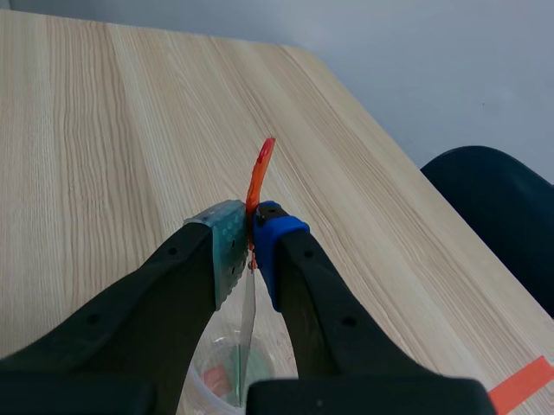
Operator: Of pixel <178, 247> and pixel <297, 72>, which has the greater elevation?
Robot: pixel <178, 247>
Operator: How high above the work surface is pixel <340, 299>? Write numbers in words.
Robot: twenty-one centimetres
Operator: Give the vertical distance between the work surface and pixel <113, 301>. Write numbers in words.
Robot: nineteen centimetres
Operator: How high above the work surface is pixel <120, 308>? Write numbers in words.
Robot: twenty centimetres
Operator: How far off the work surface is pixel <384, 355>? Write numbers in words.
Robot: twenty-one centimetres
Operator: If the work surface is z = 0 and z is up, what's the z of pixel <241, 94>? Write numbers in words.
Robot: zero centimetres
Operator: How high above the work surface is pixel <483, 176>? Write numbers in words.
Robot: four centimetres
